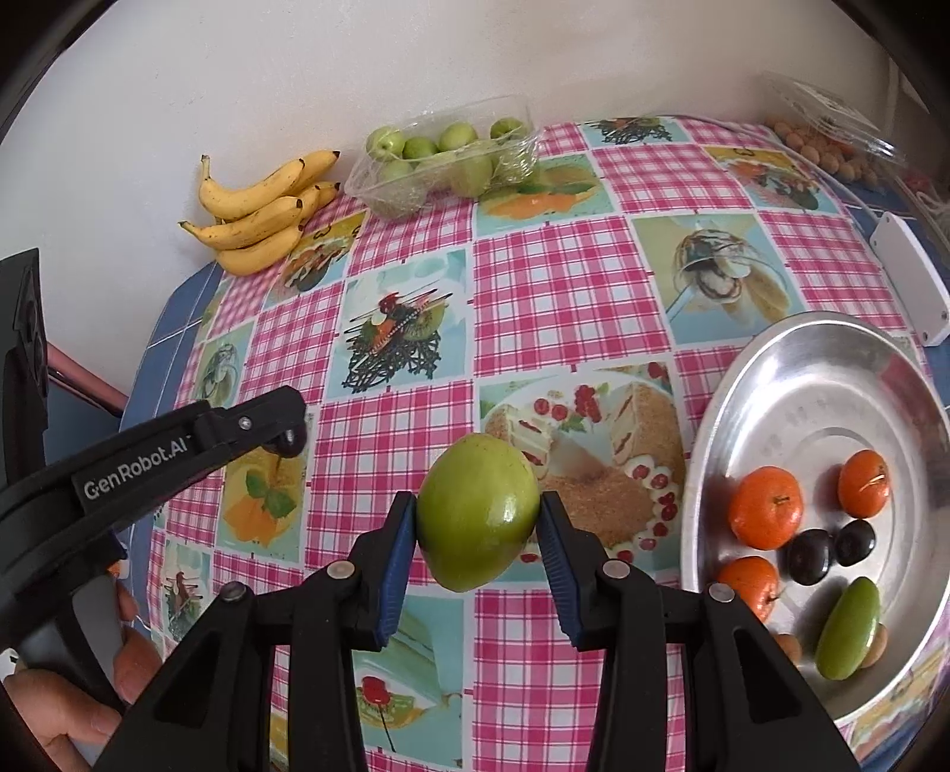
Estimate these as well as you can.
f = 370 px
> Suppose the green apple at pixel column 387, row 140 and the green fruit at pixel column 480, row 499 were aligned directly in front of the lens, one behind the other. Which would be hidden, the green apple or the green fruit at pixel column 480, row 499?
the green apple
> Moving straight at a fixed speed, which of the green fruit at pixel column 480, row 499 or the green apple would take the camera more seconds to touch?
the green apple
